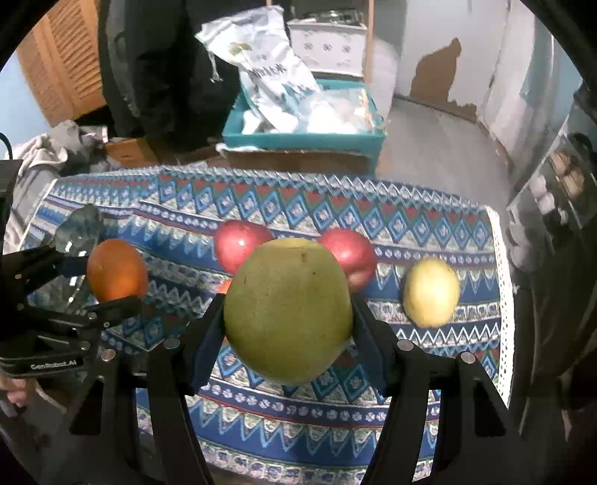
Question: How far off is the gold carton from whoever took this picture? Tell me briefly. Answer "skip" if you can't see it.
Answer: skip

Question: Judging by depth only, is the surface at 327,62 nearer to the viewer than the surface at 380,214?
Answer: No

